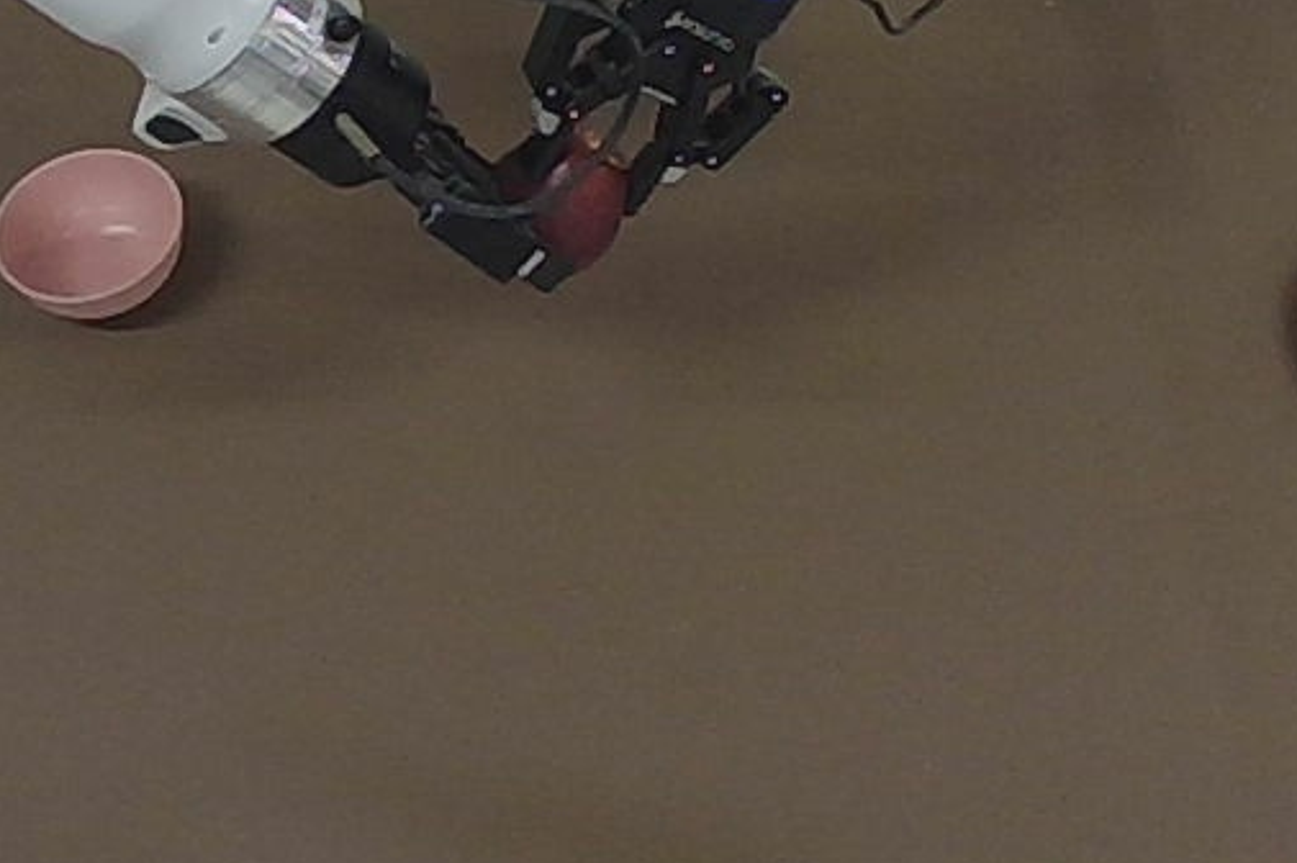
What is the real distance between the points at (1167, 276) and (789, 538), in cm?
32.7
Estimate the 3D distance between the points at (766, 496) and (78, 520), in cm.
41.4
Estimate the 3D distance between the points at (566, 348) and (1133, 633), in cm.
38.2
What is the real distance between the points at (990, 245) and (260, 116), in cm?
56.3
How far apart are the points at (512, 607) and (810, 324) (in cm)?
27.1
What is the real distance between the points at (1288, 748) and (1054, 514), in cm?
17.6
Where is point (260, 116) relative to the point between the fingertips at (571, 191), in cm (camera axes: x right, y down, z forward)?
-13.3, -3.0, -13.0
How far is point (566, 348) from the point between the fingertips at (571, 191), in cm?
21.8
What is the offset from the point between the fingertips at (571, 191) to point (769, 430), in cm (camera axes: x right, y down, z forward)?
11.9, 14.6, 16.3
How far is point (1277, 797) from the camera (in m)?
0.855
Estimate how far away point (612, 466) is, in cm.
97.0
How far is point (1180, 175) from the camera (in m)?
1.102
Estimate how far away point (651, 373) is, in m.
1.011
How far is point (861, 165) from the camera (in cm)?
111.0
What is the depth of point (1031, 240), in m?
1.076
